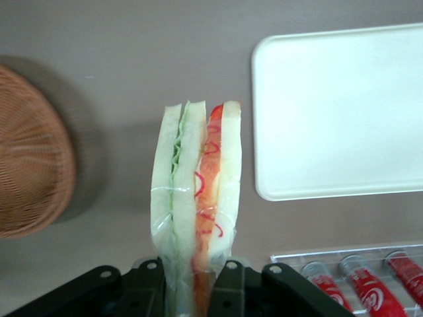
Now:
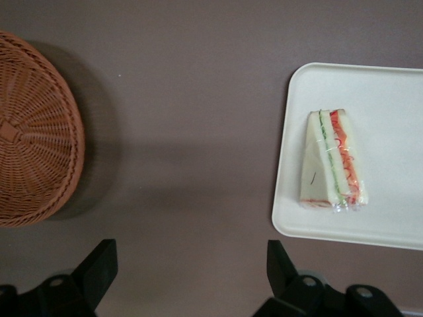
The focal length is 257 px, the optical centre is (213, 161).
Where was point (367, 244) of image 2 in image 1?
[345, 196]
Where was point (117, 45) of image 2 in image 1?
[82, 48]
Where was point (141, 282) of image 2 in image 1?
hidden
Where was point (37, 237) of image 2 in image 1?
[45, 240]
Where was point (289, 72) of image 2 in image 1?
[251, 49]
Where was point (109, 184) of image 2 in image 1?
[102, 181]
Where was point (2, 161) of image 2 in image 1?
out of view
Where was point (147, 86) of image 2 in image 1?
[119, 83]
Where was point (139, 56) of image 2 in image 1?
[105, 55]
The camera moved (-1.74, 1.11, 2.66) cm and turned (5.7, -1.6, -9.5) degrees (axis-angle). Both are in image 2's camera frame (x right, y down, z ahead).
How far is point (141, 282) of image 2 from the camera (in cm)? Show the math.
In image 1: hidden, so can't triangulate
Depth by eye ~ 46.9 cm
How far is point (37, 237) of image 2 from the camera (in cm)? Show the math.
In image 1: (45, 240)
Lens distortion: small
Corrected for the turn = (45, 240) rotated by (-5.7, 1.6, 9.5) degrees = (37, 238)
Parallax in y = 238 - 237 = 1 px, too small to triangulate
Depth by eye ~ 46.6 cm
